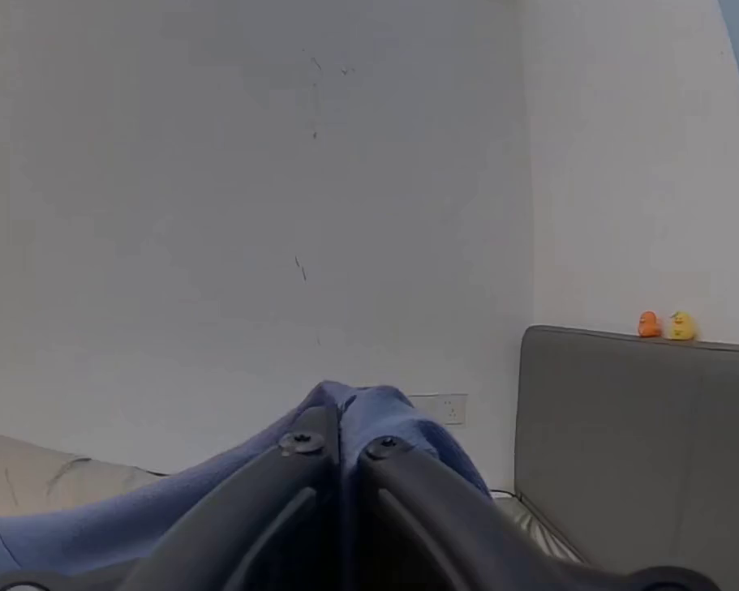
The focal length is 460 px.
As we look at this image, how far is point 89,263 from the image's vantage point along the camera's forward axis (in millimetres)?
1221

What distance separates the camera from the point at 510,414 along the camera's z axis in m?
1.284

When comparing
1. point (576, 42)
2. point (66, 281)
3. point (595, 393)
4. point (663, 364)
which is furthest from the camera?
point (66, 281)

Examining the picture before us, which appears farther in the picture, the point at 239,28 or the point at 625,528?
the point at 239,28

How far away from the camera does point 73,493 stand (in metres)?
1.032

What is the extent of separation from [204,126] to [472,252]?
884mm

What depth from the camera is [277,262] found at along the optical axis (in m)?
1.263

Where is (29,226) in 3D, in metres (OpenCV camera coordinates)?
(-1.093, -0.182, 1.208)

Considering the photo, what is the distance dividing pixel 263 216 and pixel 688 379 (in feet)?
3.588

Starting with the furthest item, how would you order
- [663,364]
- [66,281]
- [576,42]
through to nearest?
[66,281], [576,42], [663,364]

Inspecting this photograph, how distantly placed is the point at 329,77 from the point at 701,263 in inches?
44.37

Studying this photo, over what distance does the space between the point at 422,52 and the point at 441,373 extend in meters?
0.984

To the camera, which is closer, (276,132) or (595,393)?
(595,393)

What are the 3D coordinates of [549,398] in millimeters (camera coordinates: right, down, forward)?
(448, 267, 1094)

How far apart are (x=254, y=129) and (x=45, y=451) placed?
1225 millimetres

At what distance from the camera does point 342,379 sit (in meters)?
1.262

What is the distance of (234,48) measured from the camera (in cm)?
127.9

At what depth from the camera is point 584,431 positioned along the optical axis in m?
0.906

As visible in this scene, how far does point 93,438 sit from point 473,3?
1872 mm

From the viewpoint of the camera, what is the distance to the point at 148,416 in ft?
3.994

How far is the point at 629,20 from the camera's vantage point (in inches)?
30.51

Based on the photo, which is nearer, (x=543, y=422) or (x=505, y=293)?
(x=543, y=422)

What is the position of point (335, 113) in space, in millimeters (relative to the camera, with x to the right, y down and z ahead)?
(-100, -537, 1289)
